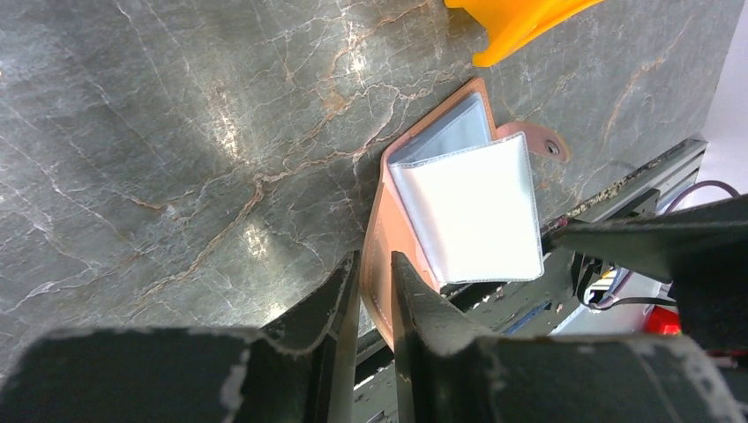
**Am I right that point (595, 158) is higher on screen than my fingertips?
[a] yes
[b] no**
[a]

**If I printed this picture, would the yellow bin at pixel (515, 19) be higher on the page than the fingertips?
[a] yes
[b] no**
[a]

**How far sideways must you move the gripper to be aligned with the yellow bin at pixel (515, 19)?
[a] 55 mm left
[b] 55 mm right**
[b]

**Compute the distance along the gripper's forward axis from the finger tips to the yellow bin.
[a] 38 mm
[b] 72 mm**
[b]

